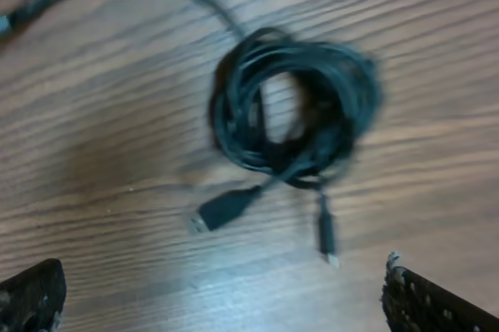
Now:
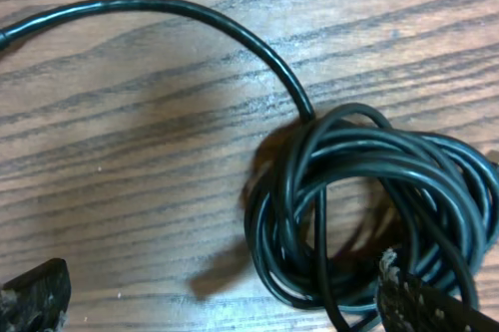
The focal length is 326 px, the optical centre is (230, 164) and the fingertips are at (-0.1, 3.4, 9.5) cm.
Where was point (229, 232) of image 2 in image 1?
[203, 134]
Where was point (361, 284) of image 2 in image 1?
[298, 155]
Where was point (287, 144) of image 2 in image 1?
[230, 57]
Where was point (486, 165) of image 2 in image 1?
[364, 60]
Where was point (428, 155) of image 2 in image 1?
[321, 56]
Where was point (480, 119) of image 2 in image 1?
[364, 34]
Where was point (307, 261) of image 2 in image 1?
[256, 139]
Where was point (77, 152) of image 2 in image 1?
[89, 86]
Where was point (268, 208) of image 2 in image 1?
[223, 107]
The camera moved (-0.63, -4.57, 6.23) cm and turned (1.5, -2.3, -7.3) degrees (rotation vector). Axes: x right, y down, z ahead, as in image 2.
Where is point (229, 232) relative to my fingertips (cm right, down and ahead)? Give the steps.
Same point in image 1: (203, 134)
Lens distortion: small
Without the rotation = (203, 134) rotated by (-1.5, 2.3, 7.3) degrees = (220, 140)
Shift in y = 140 − 232 = -92 px
Pixels from centre = 140 − 164 = -24 px
Depth = (focal length × move down − pixels from centre × move ahead) ÷ shift = (326 × (-4.57) − (-24) × 6.23) ÷ (-92) = (-1489.82 − (-149.52)) ÷ (-92) = -1340.3 ÷ (-92) = 14.6 cm
Right of the camera = (x − centre x) × depth ÷ focal length = (229 − 230) × 14.6 ÷ 326 = 0.0 cm
Down from the camera = (y − centre y) × depth ÷ focal length = (232 − 164) × 14.6 ÷ 326 = 3.0 cm
Offset = (right, down, depth) − fingertips = (0.0, 3.0, 14.6) − (-0.1, 3.4, 9.5) = (0.1, -0.4, 5.1) cm
Would the fingertips close on that exact spot? no
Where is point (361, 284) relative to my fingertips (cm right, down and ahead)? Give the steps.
Same point in image 1: (298, 155)
Lens distortion: small
Without the rotation = (298, 155) rotated by (-1.5, 2.3, 7.3) degrees = (312, 173)
Shift in y = 173 − 284 = -111 px
Pixels from centre = 173 − 164 = 9 px
Depth = (focal length × move down − pixels from centre × move ahead) ÷ shift = (326 × (-4.57) − 9 × 6.23) ÷ (-111) = (-1489.82 − 56.07) ÷ (-111) = -1545.89 ÷ (-111) = 13.9 cm
Right of the camera = (x − centre x) × depth ÷ focal length = (361 − 230) × 13.9 ÷ 326 = 5.6 cm
Down from the camera = (y − centre y) × depth ÷ focal length = (284 − 164) × 13.9 ÷ 326 = 5.1 cm
Offset = (right, down, depth) − fingertips = (5.6, 5.1, 13.9) − (-0.1, 3.4, 9.5) = (5.7, 1.7, 4.4) cm
Would the fingertips close on that exact spot? no
